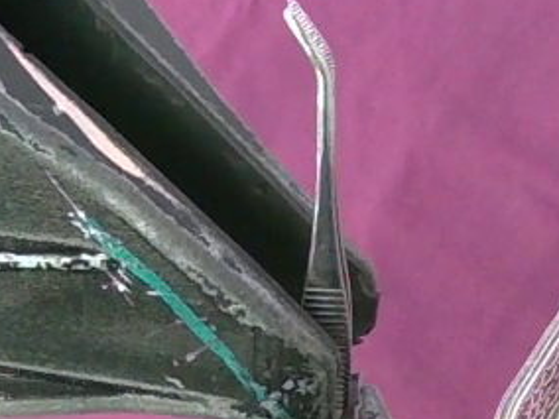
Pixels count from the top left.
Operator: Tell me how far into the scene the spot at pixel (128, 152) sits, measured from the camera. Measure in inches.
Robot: The spot at pixel (128, 152) is at a depth of 4.6 in.
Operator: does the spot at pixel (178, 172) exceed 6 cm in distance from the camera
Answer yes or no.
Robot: yes
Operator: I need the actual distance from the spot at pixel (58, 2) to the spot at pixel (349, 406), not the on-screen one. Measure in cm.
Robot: The distance of the spot at pixel (58, 2) from the spot at pixel (349, 406) is about 7.2 cm.
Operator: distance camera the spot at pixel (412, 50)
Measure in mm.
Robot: Measured from the camera, the spot at pixel (412, 50) is 462 mm away.
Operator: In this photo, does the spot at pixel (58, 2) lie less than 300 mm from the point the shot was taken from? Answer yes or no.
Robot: yes
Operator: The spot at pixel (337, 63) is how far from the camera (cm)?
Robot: Looking through the camera, the spot at pixel (337, 63) is about 48.4 cm away.
